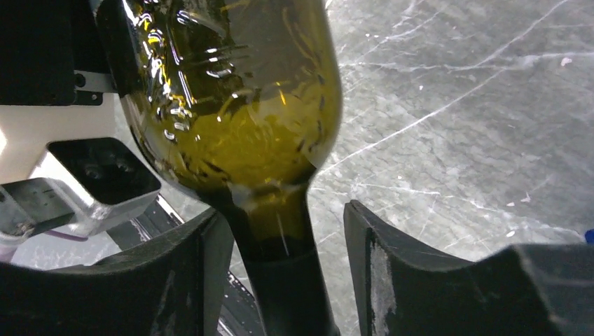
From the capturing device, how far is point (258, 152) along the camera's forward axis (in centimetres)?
9.0

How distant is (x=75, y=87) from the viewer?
0.127 m

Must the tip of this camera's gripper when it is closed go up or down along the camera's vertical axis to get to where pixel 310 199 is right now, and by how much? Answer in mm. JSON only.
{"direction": "down", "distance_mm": 24}

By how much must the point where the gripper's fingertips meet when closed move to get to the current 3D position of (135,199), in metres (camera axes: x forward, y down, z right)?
(0.000, -0.002, -0.077)

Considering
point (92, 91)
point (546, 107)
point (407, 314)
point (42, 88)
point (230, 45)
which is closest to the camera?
point (407, 314)

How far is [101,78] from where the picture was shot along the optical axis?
14.5 cm

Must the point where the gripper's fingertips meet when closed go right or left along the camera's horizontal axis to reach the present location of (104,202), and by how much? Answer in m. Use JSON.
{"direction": "left", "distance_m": 0.083}

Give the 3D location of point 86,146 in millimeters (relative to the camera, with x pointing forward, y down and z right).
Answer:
(150, -10, -107)

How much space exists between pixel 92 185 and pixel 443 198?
0.332m

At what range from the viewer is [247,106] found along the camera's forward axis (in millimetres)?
86

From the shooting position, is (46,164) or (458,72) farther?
(458,72)

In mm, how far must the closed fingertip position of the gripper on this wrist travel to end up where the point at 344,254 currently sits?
254

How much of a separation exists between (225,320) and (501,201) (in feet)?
1.268

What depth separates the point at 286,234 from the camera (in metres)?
0.105

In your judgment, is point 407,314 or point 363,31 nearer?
point 407,314

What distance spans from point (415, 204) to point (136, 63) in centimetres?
33.0

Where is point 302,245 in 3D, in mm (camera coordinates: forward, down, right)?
(110, 28, 0)

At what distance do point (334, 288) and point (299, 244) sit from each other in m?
0.304

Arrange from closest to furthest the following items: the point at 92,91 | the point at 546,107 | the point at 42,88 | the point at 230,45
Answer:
the point at 230,45 < the point at 42,88 < the point at 92,91 < the point at 546,107

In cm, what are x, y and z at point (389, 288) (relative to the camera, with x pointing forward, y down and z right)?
(7.1, 2.8, 2.0)

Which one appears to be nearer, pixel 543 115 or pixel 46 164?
pixel 46 164

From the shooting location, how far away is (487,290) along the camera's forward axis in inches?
1.53

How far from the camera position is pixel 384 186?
14.42 inches

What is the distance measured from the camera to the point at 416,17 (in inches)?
14.08

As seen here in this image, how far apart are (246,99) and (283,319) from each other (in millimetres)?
81

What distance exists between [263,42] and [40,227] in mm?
123

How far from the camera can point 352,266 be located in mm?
121
